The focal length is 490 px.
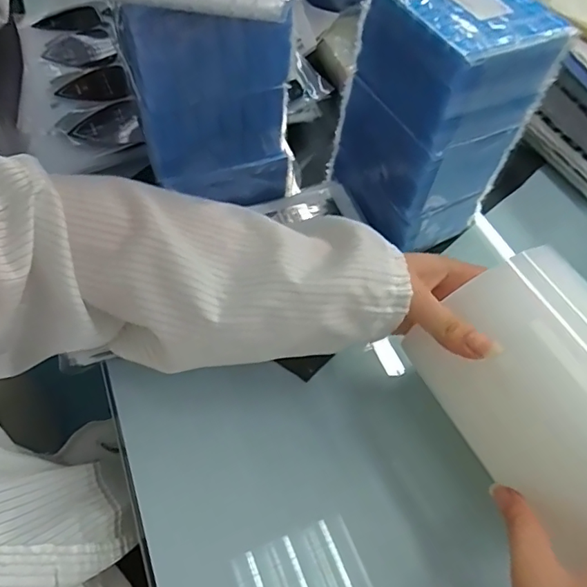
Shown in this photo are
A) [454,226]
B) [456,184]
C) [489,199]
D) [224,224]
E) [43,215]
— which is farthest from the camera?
[489,199]

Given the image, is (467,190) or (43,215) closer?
(43,215)

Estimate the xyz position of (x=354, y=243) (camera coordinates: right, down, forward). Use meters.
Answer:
(0.038, -0.032, 0.314)

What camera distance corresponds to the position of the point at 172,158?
41.2cm

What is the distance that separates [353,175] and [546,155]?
221 mm

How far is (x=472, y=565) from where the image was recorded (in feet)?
1.315

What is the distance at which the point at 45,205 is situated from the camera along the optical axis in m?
0.289

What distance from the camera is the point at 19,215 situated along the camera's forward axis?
0.282 metres

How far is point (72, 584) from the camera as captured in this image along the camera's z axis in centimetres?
27.8

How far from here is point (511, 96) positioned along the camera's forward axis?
0.359 metres

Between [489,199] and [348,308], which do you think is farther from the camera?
[489,199]

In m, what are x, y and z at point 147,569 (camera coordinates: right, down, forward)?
(-0.111, 0.209, 0.371)

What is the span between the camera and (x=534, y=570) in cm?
25.8

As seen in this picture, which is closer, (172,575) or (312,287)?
(312,287)

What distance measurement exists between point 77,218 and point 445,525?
0.372 m

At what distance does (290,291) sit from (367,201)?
9.52 inches

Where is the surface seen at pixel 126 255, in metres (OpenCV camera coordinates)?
(-0.105, -0.024, 0.303)

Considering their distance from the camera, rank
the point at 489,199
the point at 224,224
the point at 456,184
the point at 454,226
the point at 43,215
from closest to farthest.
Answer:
the point at 43,215
the point at 224,224
the point at 456,184
the point at 454,226
the point at 489,199

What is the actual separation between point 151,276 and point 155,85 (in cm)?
14.8

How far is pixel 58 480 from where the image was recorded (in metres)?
0.333

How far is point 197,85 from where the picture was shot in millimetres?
363

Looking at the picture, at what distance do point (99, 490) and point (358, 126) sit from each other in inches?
15.12
